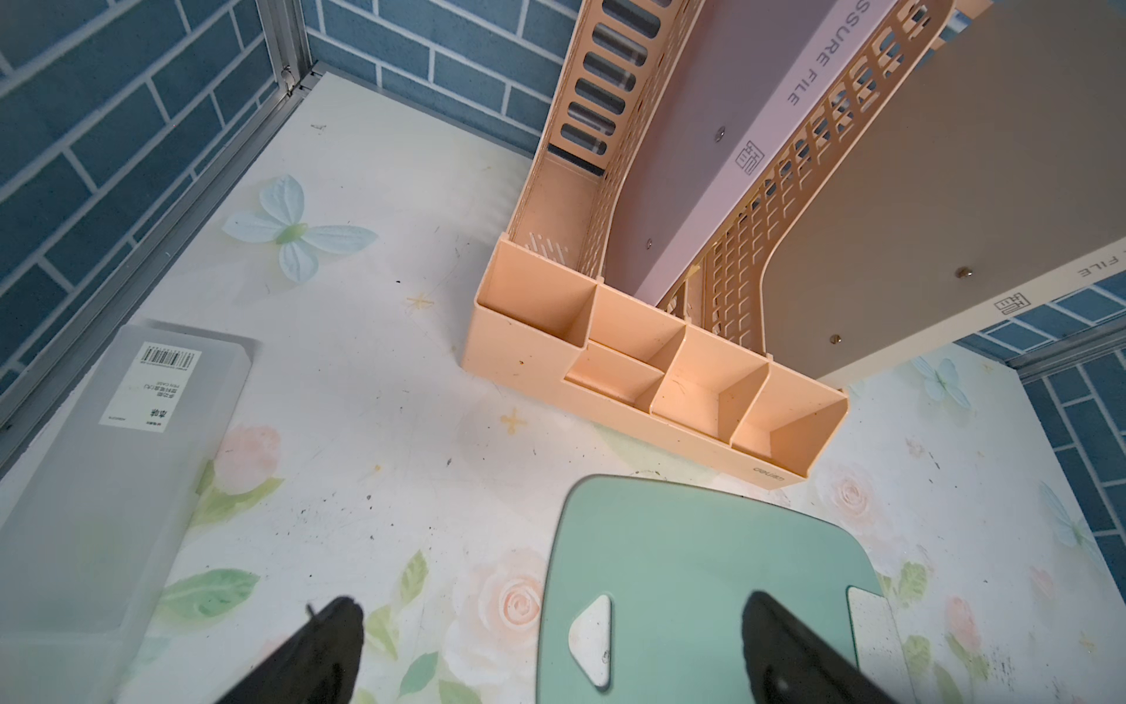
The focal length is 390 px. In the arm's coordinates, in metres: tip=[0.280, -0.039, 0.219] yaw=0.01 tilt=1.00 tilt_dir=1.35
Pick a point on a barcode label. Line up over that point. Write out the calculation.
Barcode label: pixel (152, 388)
Spot straight below the gripper: (448, 602)
Gap right in the image ≈ -0.202 m
Gap up in the image ≈ 0.115 m
Image right, in the arm's axes = (cos(yaw), sin(yaw)) = (cos(0.01), sin(0.01)) = (1.000, 0.010)
Image up, in the arm's axes = (-sin(yaw), cos(yaw)) = (-0.010, 1.000)
Move = gap right × image right + gap up × image up = -0.202 × (1.000, 0.010) + 0.115 × (-0.010, 1.000) = (-0.203, 0.113) m
Goal = tip + move = (0.280, -0.039) + (-0.203, 0.113) = (0.077, 0.074) m
Distance to move = √((-0.203)² + 0.113²) = 0.232 m
Already lined up (within 0.02 m)? 0.232 ≥ 0.02, so no
